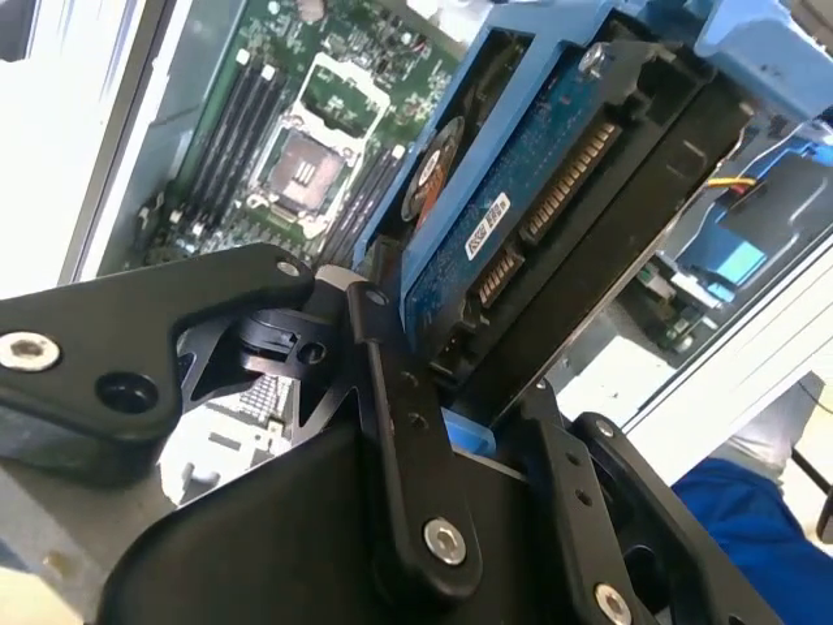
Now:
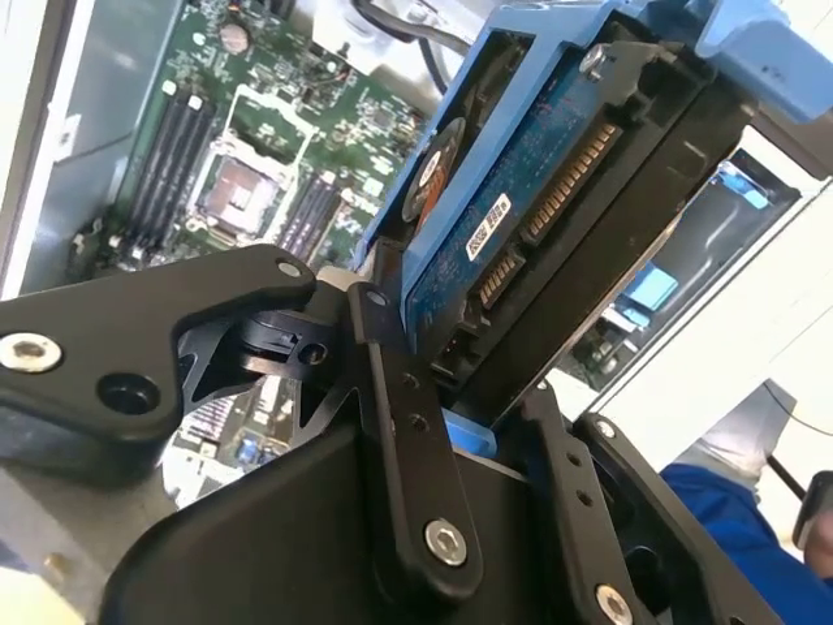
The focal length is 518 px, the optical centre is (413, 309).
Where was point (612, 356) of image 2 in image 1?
[688, 334]
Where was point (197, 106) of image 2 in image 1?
[269, 76]
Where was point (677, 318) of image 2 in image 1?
[762, 295]
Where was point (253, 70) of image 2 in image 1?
[326, 41]
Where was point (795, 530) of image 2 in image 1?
[820, 524]
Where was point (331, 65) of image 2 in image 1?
[406, 37]
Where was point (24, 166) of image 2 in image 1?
[118, 127]
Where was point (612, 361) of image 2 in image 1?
[687, 339]
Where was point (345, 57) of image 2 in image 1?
[435, 24]
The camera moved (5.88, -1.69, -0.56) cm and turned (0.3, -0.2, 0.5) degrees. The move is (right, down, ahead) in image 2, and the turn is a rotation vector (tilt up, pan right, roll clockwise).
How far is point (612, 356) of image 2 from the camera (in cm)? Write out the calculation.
Match in image 1: (688, 334)
Lens distortion: small
Without the rotation = (688, 334) rotated by (-0.3, 0.2, -0.5) degrees = (691, 334)
Parallax in x = 691 - 612 = 79 px
Pixels from centre = 691 - 413 = 278 px
Depth = (focal length * move right - pixels from centre * move ahead) / parallax = (518 * 5.88 - 278 * (-0.56)) / 79 = (3045.84 - (-155.68)) / 79 = 3201.52 / 79 = 40.5 cm
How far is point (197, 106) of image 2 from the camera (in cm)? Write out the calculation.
Match in image 1: (269, 76)
Lens distortion: small
Without the rotation = (269, 76) rotated by (-0.3, 0.2, -0.5) degrees = (269, 81)
Parallax in x = 269 - 197 = 72 px
Pixels from centre = 269 - 413 = -144 px
Depth = (focal length * move right - pixels from centre * move ahead) / parallax = (518 * 5.88 - (-144) * (-0.56)) / 72 = (3045.84 - 80.64) / 72 = 2965.2 / 72 = 41.2 cm
